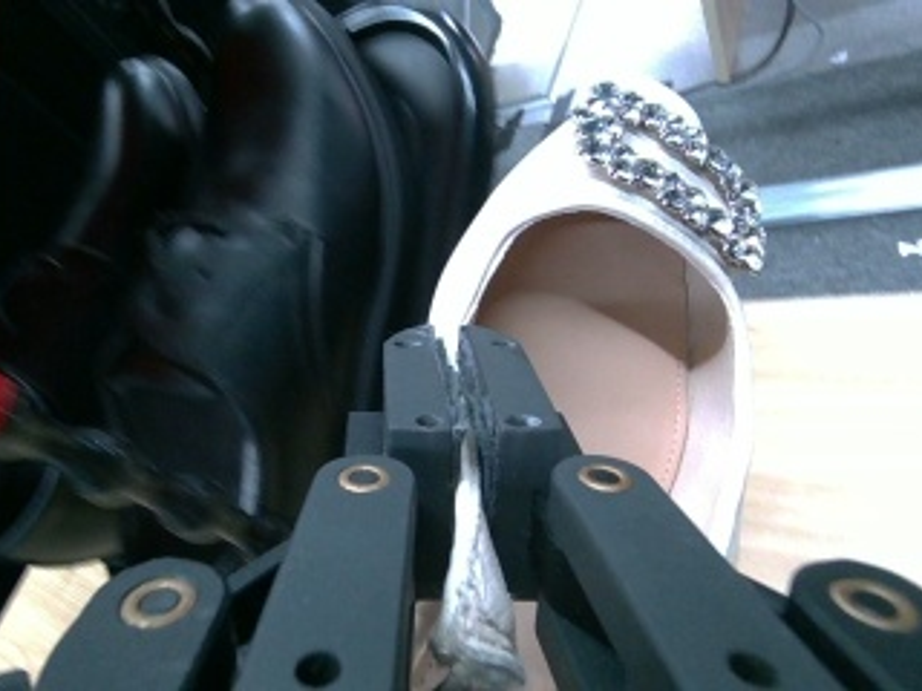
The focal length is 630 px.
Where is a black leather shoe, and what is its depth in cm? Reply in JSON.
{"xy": [252, 367], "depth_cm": 23.0}
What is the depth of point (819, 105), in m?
1.202
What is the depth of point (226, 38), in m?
0.282
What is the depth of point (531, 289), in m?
0.173
